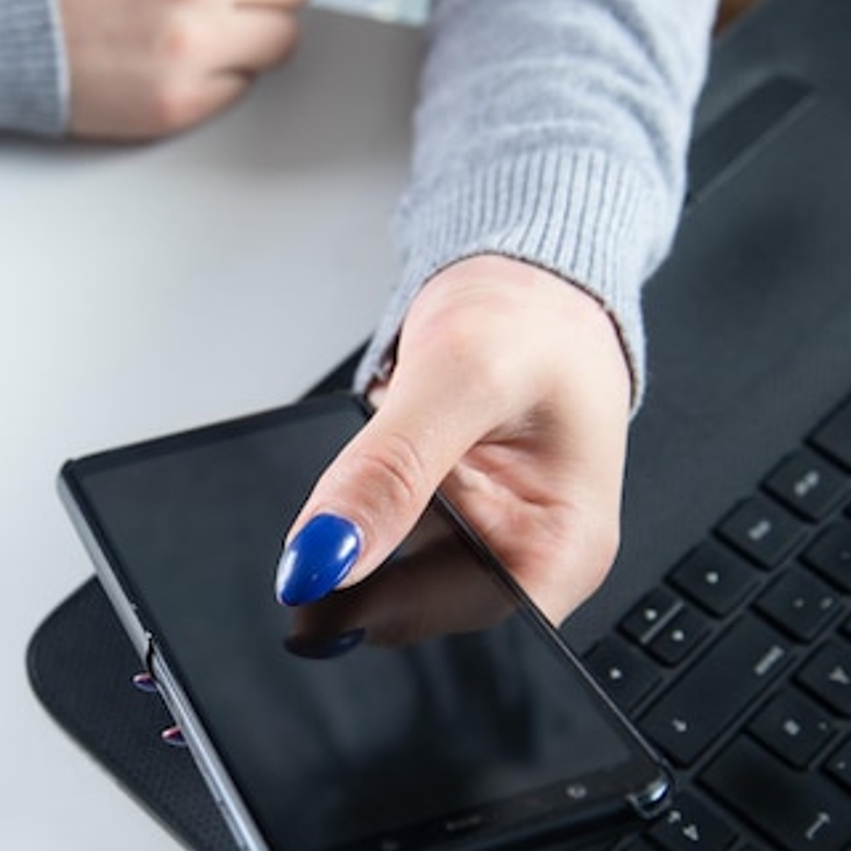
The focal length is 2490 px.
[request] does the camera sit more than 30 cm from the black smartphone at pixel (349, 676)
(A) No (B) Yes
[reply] B
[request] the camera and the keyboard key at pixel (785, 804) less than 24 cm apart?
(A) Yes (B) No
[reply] B
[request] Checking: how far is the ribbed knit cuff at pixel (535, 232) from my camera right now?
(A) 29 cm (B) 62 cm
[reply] B
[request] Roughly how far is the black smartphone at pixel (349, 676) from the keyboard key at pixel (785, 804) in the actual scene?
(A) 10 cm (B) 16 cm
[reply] A
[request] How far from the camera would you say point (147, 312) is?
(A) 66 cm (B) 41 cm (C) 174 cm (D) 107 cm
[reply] A
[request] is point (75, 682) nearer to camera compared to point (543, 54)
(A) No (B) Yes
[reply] B
